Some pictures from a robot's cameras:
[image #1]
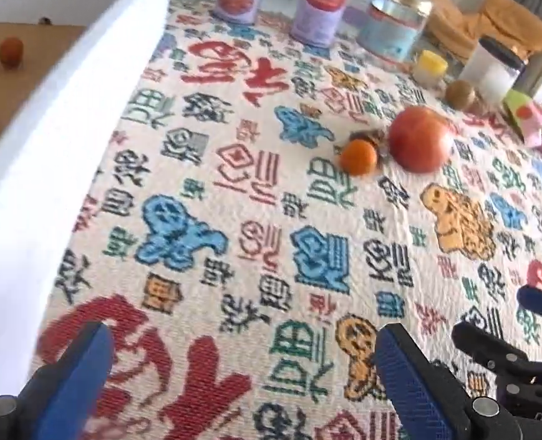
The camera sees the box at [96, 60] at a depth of twenty centimetres.
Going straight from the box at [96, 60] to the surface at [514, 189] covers forty-eight centimetres.
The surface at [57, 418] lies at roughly seven centimetres from the camera.
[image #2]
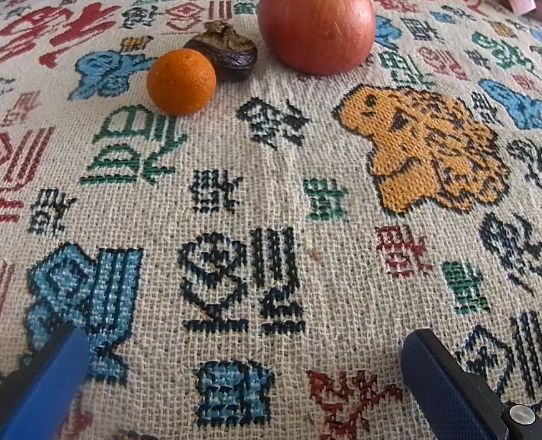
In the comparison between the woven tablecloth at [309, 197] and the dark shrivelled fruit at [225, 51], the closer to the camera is the woven tablecloth.
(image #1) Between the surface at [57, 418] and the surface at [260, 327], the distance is sixteen centimetres.
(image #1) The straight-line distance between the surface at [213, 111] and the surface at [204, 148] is five centimetres.
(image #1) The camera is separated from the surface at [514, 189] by forty-three centimetres.
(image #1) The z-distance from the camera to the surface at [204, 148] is thirty-one centimetres.
